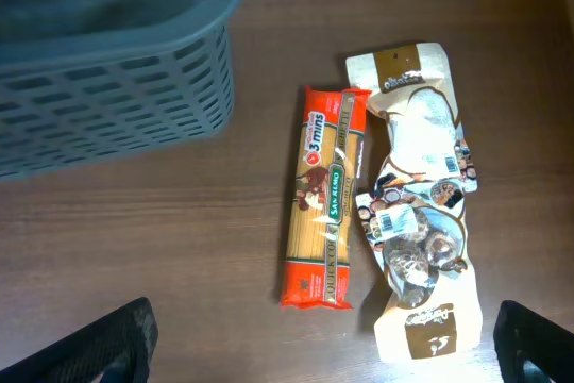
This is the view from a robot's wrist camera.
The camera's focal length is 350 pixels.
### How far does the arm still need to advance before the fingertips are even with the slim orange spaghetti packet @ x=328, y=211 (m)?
about 0.321 m

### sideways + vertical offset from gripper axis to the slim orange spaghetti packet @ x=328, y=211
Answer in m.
0.001 m right; 0.137 m down

